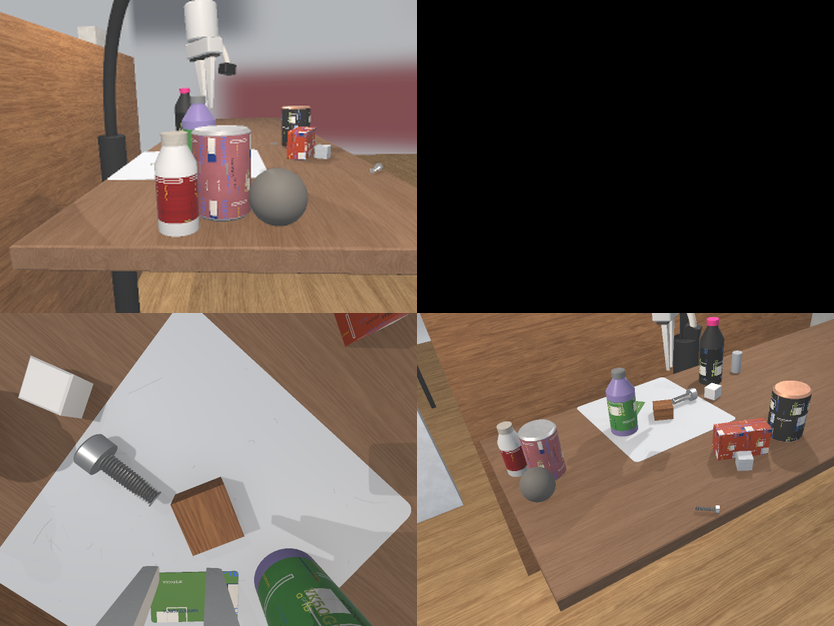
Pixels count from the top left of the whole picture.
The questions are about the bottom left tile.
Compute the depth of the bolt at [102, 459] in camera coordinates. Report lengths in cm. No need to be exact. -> 17
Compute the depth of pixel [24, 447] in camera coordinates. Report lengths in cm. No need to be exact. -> 19
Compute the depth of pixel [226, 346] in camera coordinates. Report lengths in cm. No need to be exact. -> 18
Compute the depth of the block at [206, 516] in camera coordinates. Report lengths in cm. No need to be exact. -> 17
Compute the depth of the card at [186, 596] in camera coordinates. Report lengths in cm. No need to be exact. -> 21
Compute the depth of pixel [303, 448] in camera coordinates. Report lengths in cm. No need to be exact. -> 19
